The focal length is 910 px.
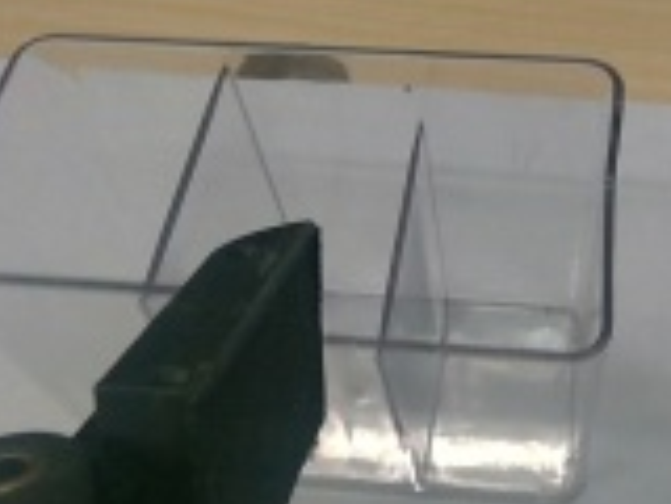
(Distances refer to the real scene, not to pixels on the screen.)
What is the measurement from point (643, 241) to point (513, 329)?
0.167 ft

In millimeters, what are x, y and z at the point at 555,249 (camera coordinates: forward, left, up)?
(271, -67, 1)

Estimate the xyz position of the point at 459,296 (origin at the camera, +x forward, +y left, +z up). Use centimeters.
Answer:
(27.2, -3.8, -1.3)

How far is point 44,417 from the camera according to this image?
275 millimetres

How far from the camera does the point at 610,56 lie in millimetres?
347

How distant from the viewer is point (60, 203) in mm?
246

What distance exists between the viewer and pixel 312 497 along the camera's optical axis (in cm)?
24.6

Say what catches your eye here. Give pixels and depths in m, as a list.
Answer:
- box [496, 325]: 0.265 m

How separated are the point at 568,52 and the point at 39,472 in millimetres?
318

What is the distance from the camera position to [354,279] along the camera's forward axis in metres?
0.279

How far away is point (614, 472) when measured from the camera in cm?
23.4

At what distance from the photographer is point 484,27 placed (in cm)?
36.4

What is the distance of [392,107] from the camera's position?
0.227 metres
